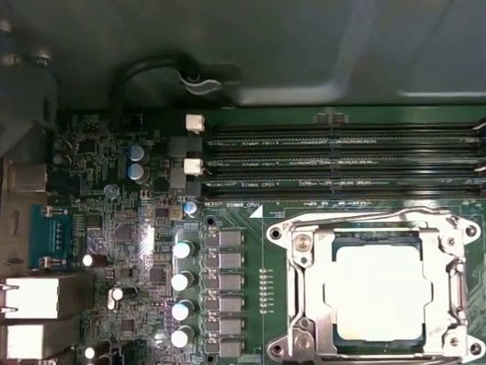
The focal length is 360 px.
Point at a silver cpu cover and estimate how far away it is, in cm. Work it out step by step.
Pixel: (375, 278)
Opposite edges: (287, 294), (465, 286)
Size in pixels = sqrt((465 - 287)^2 + (294 - 286)^2) = 178 px
Physical size ≈ 8.3 cm
Depth = focal length * physical size / size in pixels = 360 * 8.3 / 178 = 16.8 cm
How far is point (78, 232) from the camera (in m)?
0.179
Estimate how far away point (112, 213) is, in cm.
17.9
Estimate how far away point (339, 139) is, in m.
0.178
